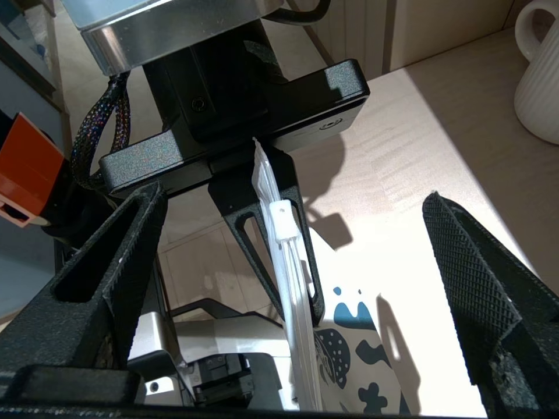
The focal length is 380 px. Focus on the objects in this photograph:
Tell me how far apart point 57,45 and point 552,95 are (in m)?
2.10

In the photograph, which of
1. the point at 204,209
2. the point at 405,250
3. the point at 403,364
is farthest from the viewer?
the point at 204,209

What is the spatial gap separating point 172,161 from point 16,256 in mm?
1038

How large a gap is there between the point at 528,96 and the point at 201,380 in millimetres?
805

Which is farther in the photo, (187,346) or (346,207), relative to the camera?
(187,346)

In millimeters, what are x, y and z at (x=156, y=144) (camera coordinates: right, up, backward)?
(-55, 29, -164)

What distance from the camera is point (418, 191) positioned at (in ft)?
1.13

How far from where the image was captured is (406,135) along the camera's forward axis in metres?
0.37

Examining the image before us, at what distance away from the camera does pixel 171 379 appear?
0.46 m

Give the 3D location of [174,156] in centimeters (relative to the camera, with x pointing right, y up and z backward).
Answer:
(-4.6, 2.4, -16.3)

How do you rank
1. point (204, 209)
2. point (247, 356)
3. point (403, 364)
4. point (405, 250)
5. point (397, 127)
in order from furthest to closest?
point (204, 209)
point (247, 356)
point (397, 127)
point (405, 250)
point (403, 364)

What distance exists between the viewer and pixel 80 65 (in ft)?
5.48

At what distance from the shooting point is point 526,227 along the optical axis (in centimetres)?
31.5

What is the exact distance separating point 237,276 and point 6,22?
1.67 meters

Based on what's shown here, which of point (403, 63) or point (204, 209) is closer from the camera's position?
point (403, 63)

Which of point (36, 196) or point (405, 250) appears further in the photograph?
point (36, 196)

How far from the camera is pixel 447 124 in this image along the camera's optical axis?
0.36 meters

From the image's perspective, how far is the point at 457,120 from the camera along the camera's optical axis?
36.4cm

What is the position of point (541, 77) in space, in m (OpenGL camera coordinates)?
(0.210, 0.106, -0.306)

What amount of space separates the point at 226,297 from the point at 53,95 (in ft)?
3.82

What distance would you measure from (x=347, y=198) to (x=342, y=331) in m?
0.20

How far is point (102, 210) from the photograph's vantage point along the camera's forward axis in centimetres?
50.4

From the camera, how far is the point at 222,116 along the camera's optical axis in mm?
162
